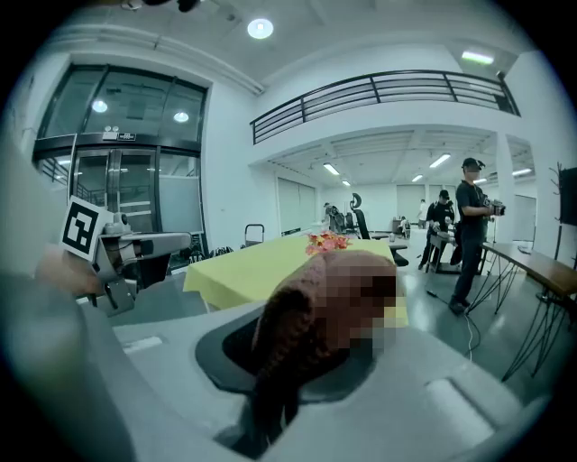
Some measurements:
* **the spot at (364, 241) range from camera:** 104 centimeters
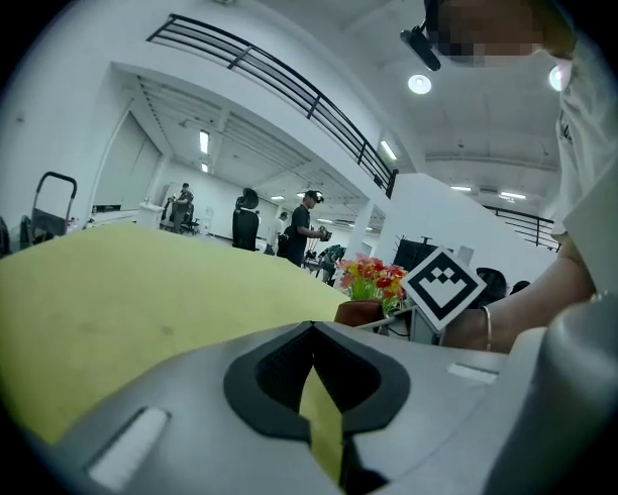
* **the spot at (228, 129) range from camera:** 245 centimeters
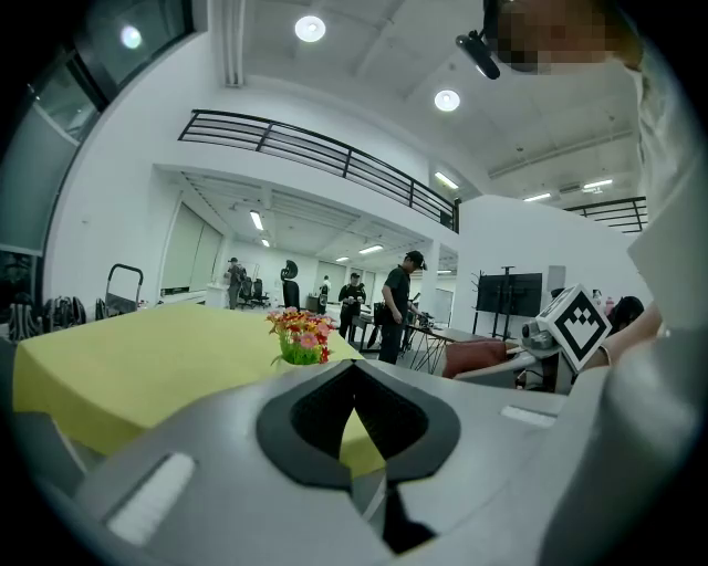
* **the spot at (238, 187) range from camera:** 259 centimeters
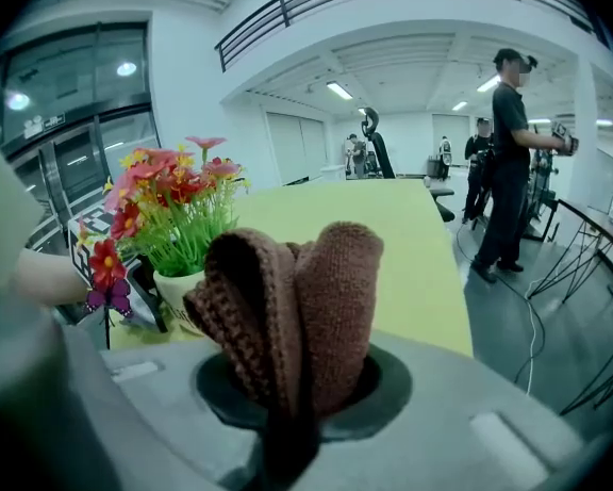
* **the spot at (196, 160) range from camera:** 217 centimeters
